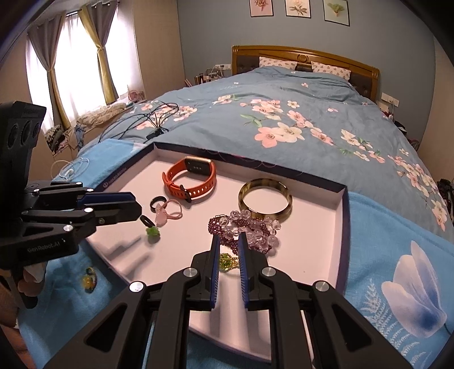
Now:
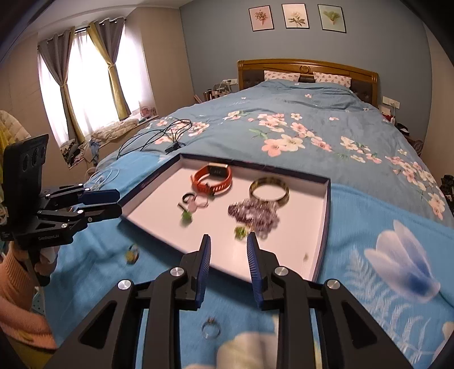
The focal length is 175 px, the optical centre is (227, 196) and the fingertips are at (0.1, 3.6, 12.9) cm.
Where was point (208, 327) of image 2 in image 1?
out of view
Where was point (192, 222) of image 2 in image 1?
[160, 240]
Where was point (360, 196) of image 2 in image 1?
[376, 210]
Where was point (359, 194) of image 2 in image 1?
[375, 206]
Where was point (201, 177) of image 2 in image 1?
[176, 174]
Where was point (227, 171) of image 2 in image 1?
[210, 168]
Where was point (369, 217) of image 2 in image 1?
[387, 238]
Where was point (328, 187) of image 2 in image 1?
[343, 197]
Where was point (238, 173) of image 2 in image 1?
[225, 170]
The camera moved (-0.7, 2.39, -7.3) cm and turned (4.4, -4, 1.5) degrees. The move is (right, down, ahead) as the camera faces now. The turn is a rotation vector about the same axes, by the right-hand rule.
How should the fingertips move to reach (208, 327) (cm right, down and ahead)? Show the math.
Same point in image 1: out of view, so can't triangulate
Depth by eye ≈ 13.2 cm
Right of the camera ≈ -1.9 cm
Down from the camera ≈ 12.5 cm
From the fingertips = (right, down, depth) − fingertips = (-1.9, 12.5, 13.2) − (0.1, 3.6, 12.9) = (-2.0, 8.9, 0.3) cm
Would closing now pinch that exact spot? no
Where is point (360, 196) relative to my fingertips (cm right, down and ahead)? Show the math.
Same point in image 1: (376, 210)
Lens distortion: too large to triangulate
Depth by eye ≈ 22.1 cm
Right of the camera ≈ 21.2 cm
Down from the camera ≈ 0.0 cm
From the fingertips = (right, down, depth) − fingertips = (21.2, 0.0, 22.1) − (0.1, 3.6, 12.9) = (21.1, -3.6, 9.2) cm
Would closing now pinch that exact spot? no
